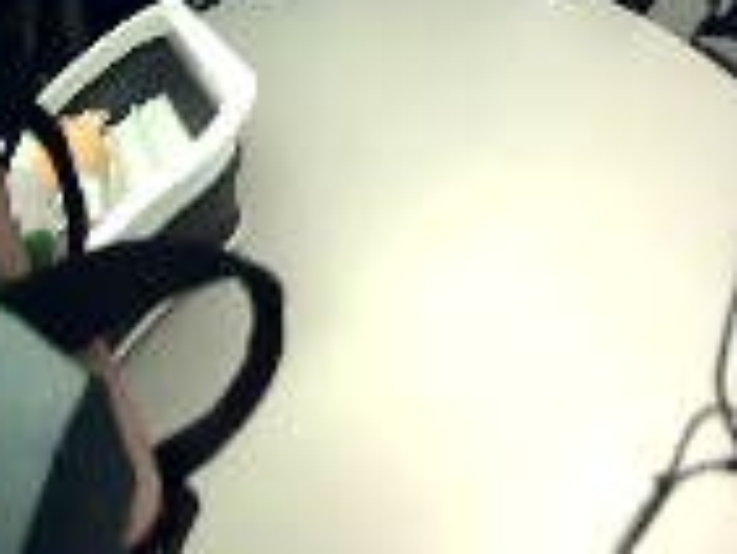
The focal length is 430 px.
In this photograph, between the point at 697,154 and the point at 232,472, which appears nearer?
the point at 232,472

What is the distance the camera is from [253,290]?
32.4cm

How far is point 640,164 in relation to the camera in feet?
1.198

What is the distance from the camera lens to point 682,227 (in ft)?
1.067

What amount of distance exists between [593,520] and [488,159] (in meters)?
0.309

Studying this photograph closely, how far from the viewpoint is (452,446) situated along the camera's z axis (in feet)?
0.840

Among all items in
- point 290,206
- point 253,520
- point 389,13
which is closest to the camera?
point 253,520

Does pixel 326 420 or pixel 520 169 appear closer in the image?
pixel 326 420

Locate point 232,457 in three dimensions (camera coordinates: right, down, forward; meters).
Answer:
(-0.099, 0.109, 0.269)

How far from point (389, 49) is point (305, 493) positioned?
0.444 metres

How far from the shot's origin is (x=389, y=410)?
0.272 metres

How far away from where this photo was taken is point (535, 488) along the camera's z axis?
23.6 cm

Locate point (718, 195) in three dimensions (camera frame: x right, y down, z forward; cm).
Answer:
(35.4, -10.7, 34.5)

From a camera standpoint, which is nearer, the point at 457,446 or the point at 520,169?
the point at 457,446

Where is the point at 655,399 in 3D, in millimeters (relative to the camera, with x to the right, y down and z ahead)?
(205, 88, 252)

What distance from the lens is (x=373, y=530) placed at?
0.237 metres

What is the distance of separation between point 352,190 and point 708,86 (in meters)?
0.524

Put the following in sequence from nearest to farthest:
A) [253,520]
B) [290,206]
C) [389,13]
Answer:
[253,520] → [290,206] → [389,13]

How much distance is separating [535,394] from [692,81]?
0.527 m

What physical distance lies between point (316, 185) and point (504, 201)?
0.158 m

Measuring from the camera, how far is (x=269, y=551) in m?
0.237

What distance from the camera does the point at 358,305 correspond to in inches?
12.24

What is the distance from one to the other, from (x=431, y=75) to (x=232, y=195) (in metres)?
0.261
